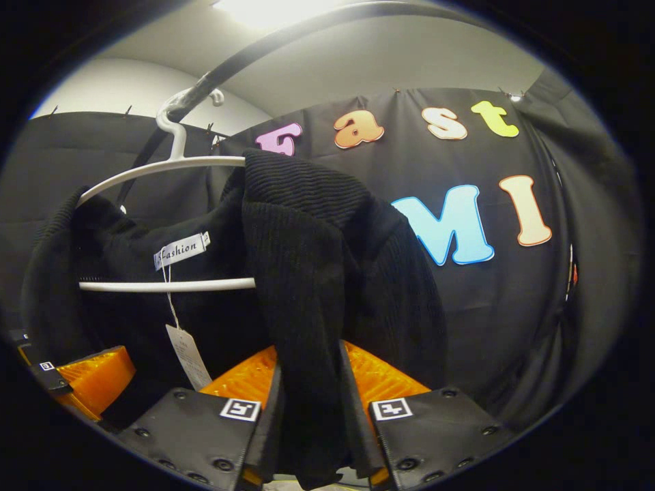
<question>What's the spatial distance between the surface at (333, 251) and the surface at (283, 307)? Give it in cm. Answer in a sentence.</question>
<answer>The vector from the surface at (333, 251) to the surface at (283, 307) has a length of 4.7 cm.</answer>
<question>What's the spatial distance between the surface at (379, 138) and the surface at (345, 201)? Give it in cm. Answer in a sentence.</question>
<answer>The vector from the surface at (379, 138) to the surface at (345, 201) has a length of 86.2 cm.</answer>
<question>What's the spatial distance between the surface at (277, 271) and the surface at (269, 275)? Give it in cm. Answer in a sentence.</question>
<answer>The vector from the surface at (277, 271) to the surface at (269, 275) has a length of 0.5 cm.</answer>
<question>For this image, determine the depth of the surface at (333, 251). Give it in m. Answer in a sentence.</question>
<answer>The z-distance from the camera to the surface at (333, 251) is 0.131 m.</answer>
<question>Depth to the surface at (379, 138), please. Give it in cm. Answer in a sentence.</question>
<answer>The surface at (379, 138) has a depth from the camera of 82.1 cm.</answer>
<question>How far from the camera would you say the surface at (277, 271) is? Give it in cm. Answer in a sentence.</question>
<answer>Looking through the camera, the surface at (277, 271) is about 11.4 cm away.</answer>
